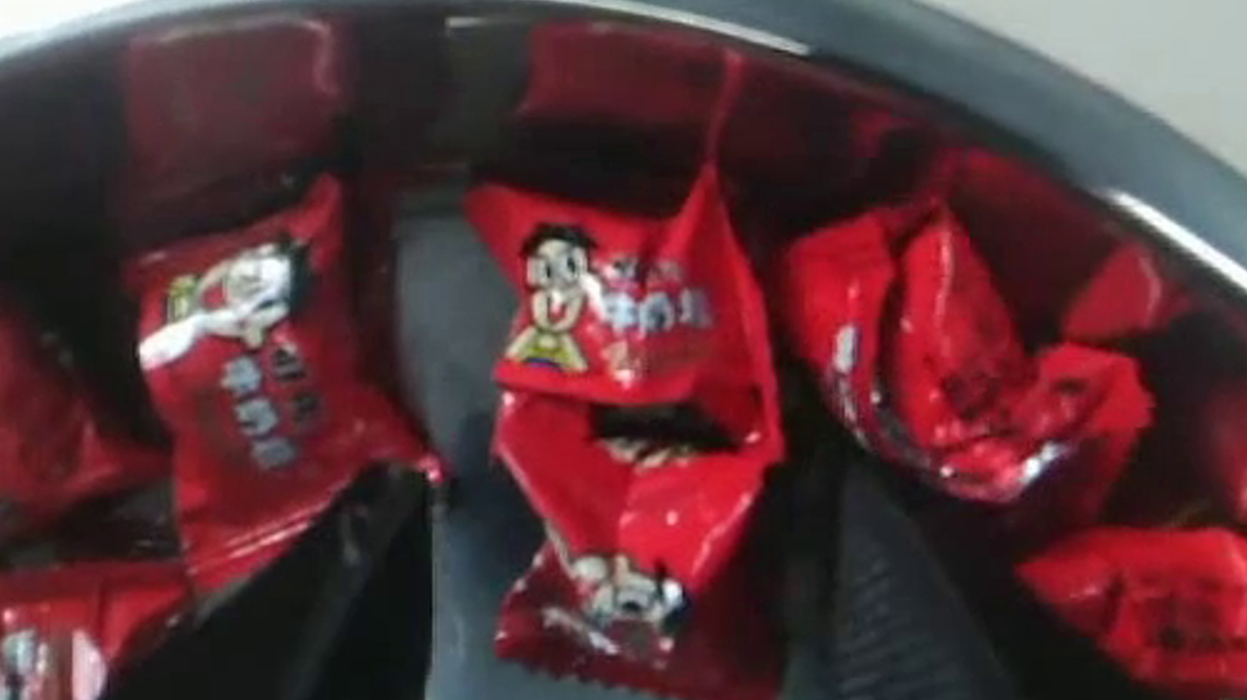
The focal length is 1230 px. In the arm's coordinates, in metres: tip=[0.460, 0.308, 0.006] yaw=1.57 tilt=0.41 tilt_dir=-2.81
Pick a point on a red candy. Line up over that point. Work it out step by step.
Red candy: at (645, 541)
Where the gripper would land: (642, 552)
Gap right in the image ≈ 0.001 m
Gap up in the image ≈ 0.002 m
Image right, in the arm's axes = (cos(yaw), sin(yaw)) = (cos(1.57), sin(1.57)) = (0.001, 1.000)
Image up, in the arm's axes = (-sin(yaw), cos(yaw)) = (-1.000, 0.001)
Move = gap right × image right + gap up × image up = 0.001 × (0.001, 1.000) + 0.002 × (-1.000, 0.001) = (-0.002, 0.001) m
New position = tip + move = (0.460, 0.308) + (-0.002, 0.001) = (0.458, 0.309) m
Length of the move = √((-0.002)² + 0.001²) = 0.002 m
Lined up before the move (within 0.02 m)? 0.002 < 0.02, so yes
